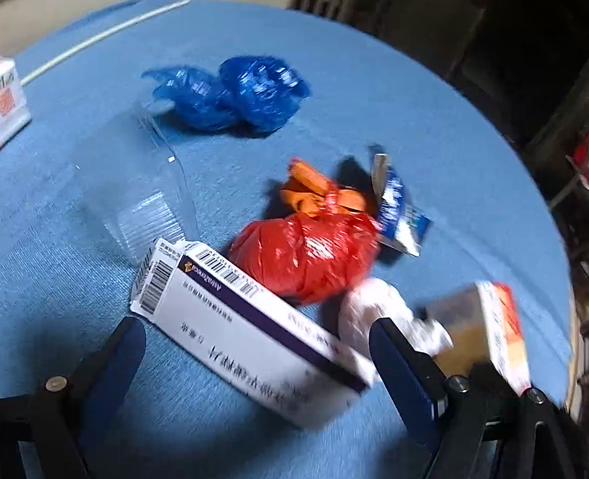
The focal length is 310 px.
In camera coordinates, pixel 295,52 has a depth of 369 millimeters.
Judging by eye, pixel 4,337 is 108 millimeters from the camera.
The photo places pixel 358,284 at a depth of 167 millimeters.
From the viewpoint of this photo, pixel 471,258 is 246 millimeters away.
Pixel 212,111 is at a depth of 216 millimeters.
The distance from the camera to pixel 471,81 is 2855 millimeters.
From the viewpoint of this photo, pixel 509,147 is 454 millimeters away.
